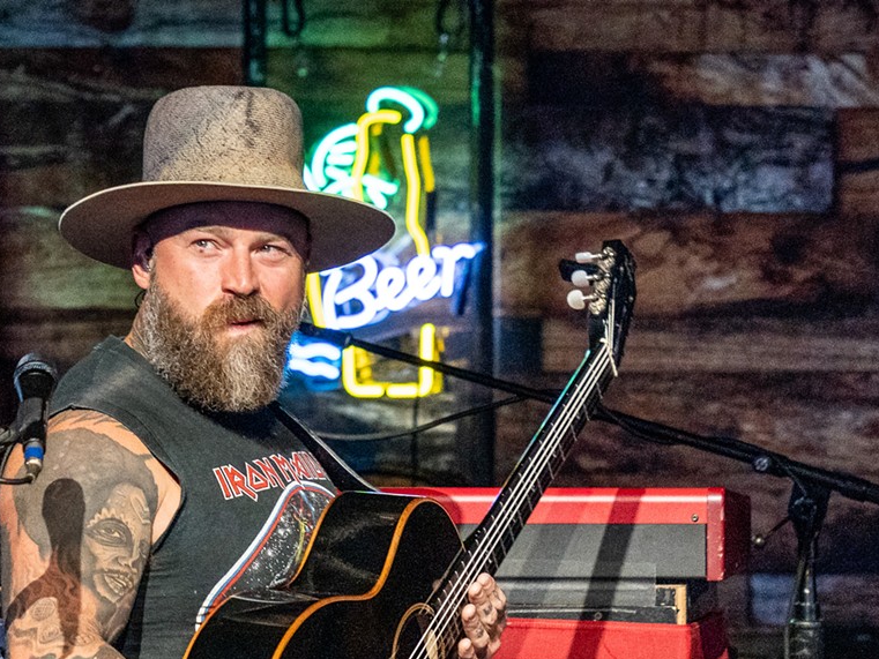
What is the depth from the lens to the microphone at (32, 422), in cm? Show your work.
Edges: (34, 354), (34, 476)
True span across the line of sight: about 12.9 cm
Span in the image = 476 - 354 = 122 px
Focal length: about 4520 px
Depth = focal length * true span / span in the image = 4520 * 12.9 / 122 = 477.9 cm
